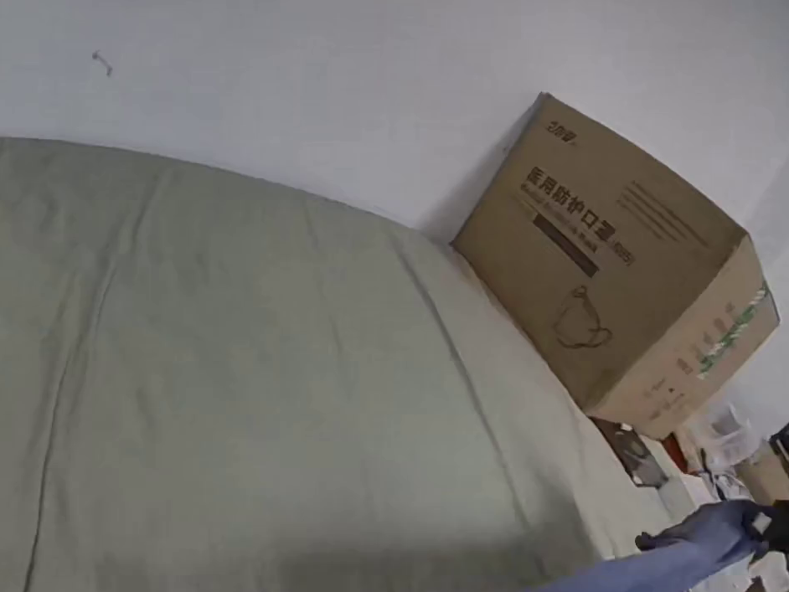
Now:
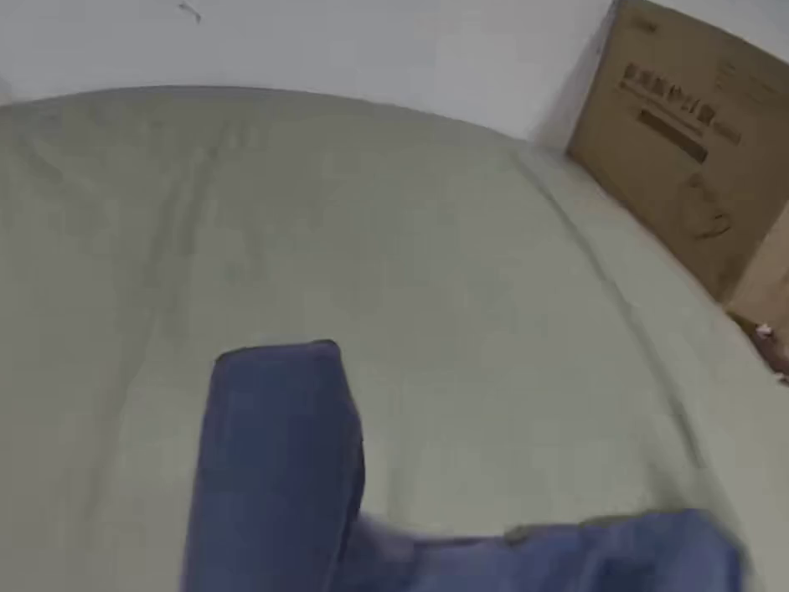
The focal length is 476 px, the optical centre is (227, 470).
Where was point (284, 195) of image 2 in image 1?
[171, 329]
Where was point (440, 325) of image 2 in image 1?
[315, 507]
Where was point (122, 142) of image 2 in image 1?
[7, 227]
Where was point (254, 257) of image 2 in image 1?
[137, 425]
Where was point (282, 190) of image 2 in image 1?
[170, 321]
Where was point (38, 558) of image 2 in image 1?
out of view
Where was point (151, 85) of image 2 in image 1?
[46, 138]
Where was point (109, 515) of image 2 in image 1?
out of view
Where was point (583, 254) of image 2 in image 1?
[458, 383]
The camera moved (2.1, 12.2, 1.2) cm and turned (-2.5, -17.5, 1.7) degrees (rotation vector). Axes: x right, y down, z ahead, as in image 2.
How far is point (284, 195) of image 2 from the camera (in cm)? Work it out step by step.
Match in image 1: (171, 329)
Lens distortion: too large to triangulate
Depth ≈ 43.7 cm
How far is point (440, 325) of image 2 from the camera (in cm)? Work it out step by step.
Match in image 1: (315, 507)
Lens distortion: too large to triangulate
Depth ≈ 33.3 cm
